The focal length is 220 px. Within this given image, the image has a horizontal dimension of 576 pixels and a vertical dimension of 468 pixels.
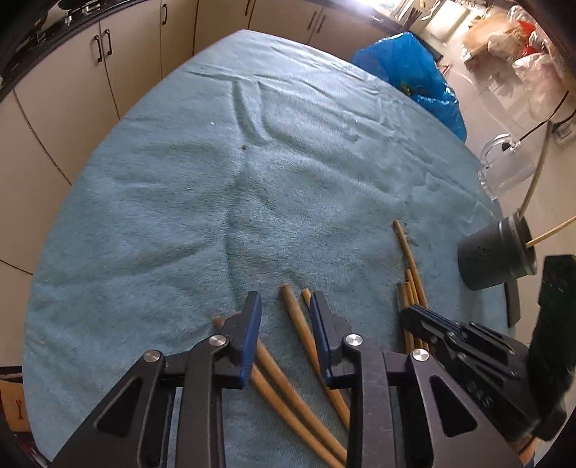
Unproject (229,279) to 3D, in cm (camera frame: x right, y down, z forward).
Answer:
(-3.6, 2.4, 13.6)

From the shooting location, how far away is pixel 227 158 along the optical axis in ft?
0.543

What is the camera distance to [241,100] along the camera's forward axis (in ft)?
0.639

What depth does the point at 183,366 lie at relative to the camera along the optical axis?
6.3cm

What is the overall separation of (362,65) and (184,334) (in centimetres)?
67.7

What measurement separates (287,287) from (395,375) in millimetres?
91

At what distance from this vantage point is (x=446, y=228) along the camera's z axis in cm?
22.4

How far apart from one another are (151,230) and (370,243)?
0.169 meters

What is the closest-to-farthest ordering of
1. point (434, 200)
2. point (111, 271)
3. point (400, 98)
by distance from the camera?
point (111, 271) < point (434, 200) < point (400, 98)

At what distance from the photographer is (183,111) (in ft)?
0.558

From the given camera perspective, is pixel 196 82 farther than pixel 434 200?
No

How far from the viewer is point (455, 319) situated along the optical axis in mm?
184

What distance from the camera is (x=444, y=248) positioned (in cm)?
21.1

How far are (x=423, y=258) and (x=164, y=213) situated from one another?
234 mm

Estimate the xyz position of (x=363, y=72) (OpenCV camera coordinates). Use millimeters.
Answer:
(153, -332, 322)

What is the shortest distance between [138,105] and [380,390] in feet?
0.917

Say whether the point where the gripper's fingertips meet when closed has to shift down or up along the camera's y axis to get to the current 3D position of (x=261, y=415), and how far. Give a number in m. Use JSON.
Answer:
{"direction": "down", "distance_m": 0.078}

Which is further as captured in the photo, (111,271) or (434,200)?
(434,200)

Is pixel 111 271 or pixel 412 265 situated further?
pixel 412 265

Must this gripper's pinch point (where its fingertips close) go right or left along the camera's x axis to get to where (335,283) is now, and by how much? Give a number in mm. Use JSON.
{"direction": "right", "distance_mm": 36}

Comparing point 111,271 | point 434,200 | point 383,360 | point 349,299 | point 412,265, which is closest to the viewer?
point 383,360

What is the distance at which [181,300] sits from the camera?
122 millimetres

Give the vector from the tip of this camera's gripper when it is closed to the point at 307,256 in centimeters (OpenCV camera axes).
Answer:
(1.6, -2.4, 2.7)

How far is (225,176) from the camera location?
0.523 feet

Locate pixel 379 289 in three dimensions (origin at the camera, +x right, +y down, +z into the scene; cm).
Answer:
(7.6, 4.0, 16.6)

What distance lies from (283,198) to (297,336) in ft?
0.331

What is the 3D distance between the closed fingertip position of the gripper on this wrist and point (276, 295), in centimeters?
1.2
